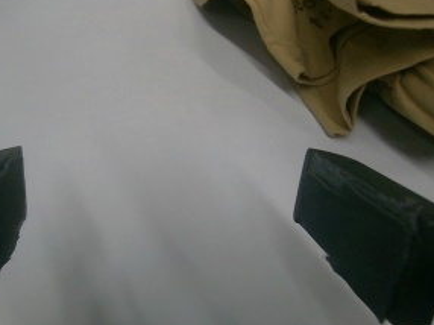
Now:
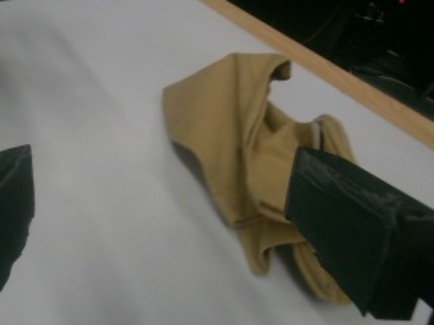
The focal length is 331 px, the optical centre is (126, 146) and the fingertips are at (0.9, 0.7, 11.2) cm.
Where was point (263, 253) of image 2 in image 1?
[346, 102]
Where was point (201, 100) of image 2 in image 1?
out of view
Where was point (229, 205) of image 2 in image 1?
[291, 56]
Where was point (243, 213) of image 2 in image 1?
[307, 69]
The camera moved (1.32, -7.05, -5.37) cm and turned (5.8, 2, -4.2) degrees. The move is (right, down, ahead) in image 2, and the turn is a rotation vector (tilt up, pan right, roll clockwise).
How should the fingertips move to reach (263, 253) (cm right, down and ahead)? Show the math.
In image 1: (346, 102)
Lens distortion: small
Without the rotation = (346, 102) rotated by (-5.8, -2, 4.2) degrees = (330, 152)
Parallax in y = 152 - 253 = -101 px
Pixels from centre = 152 - 146 = 6 px
Depth = (focal length · move down - pixels from centre · move ahead) / parallax = (331 · (-7.05) - 6 · (-5.37)) / (-101) = (-2333.55 - (-32.22)) / (-101) = -2301.33 / (-101) = 22.8 cm
Right of the camera = (x - centre x) · depth / focal length = (263 - 126) · 22.8 / 331 = 9.4 cm
Down from the camera = (y - centre y) · depth / focal length = (253 - 146) · 22.8 / 331 = 7.4 cm
Offset = (right, down, depth) - fingertips = (9.4, 7.4, 22.8) - (0.9, 0.7, 11.2) = (8.5, 6.7, 11.6) cm
Is that point where the fingertips would close? no
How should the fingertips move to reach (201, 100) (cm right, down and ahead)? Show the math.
In image 1: out of view, so can't triangulate
Depth by eye ≈ 30.6 cm
Right of the camera = (x - centre x) · depth / focal length = (201 - 126) · 30.6 / 331 = 6.9 cm
Down from the camera = (y - centre y) · depth / focal length = (100 - 146) · 30.6 / 331 = -4.3 cm
Offset = (right, down, depth) - fingertips = (6.9, -4.3, 30.6) - (0.9, 0.7, 11.2) = (6.0, -5.0, 19.4) cm
Is that point where the fingertips would close? no
